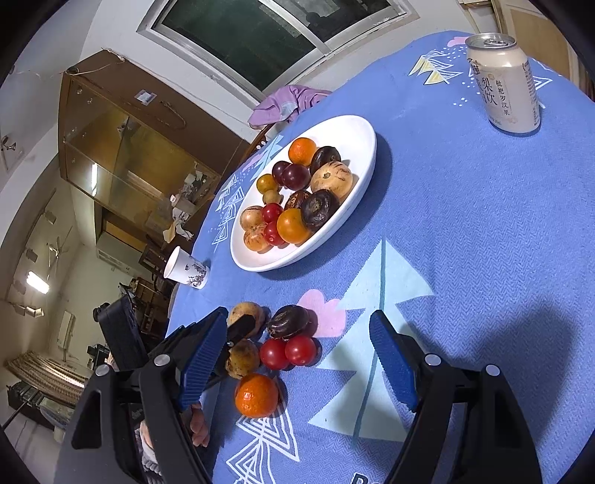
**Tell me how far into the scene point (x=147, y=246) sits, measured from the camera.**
About 169 centimetres.

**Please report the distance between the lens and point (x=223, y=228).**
About 52 centimetres.

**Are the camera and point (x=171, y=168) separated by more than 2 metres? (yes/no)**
No.

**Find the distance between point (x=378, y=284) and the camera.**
About 18 centimetres.

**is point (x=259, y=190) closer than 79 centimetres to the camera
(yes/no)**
Yes.

